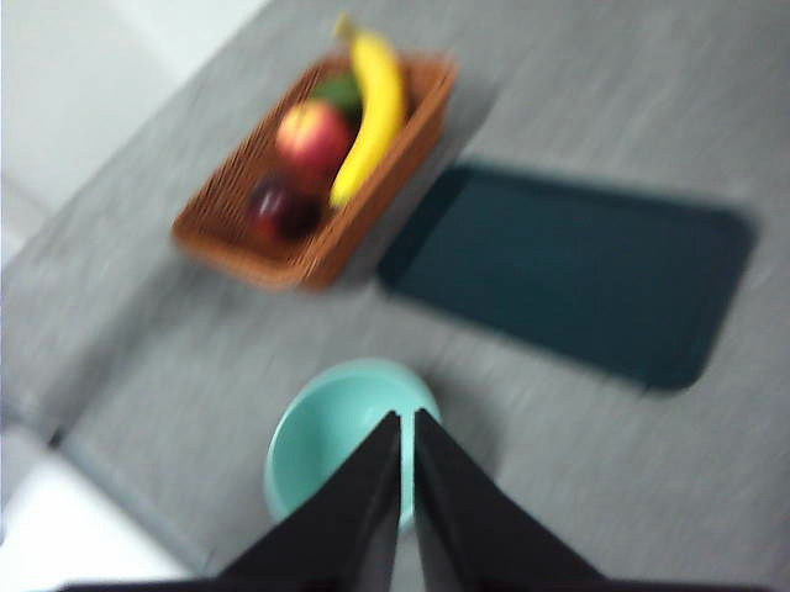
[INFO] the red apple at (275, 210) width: 6.2 cm
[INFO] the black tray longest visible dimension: 26.5 cm
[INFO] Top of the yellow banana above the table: 8.8 cm
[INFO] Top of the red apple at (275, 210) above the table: 7.0 cm
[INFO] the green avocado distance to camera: 56.9 cm
